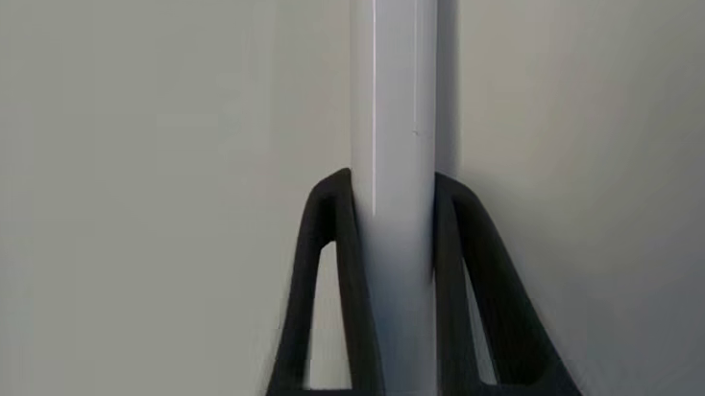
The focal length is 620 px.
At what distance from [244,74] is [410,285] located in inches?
2.77

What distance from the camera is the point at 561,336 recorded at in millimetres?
134

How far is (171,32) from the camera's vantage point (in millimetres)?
165

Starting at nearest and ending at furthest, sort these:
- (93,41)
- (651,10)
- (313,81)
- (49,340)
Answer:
(651,10) < (313,81) < (93,41) < (49,340)

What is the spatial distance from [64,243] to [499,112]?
0.14 metres

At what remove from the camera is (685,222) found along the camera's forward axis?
0.395 ft

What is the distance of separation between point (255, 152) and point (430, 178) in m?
0.05

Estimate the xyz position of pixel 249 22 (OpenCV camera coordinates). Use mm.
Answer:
(-26, -43, 155)

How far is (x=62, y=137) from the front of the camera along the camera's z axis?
187mm

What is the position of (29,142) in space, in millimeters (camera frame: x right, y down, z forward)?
(-101, -17, 194)

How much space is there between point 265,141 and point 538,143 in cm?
6.7

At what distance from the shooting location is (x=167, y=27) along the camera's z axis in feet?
0.54

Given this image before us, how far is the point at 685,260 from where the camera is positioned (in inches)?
4.78

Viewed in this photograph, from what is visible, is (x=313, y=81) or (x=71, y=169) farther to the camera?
(x=71, y=169)

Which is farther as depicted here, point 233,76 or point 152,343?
point 152,343

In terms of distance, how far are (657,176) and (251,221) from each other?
0.10 meters

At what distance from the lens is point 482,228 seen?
0.12 meters

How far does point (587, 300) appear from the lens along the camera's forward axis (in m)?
0.13

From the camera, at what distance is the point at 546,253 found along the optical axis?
13.3cm

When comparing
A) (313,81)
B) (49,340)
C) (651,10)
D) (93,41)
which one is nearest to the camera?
(651,10)

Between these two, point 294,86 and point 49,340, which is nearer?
point 294,86

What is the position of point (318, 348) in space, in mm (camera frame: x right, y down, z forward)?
(-9, 39, 157)
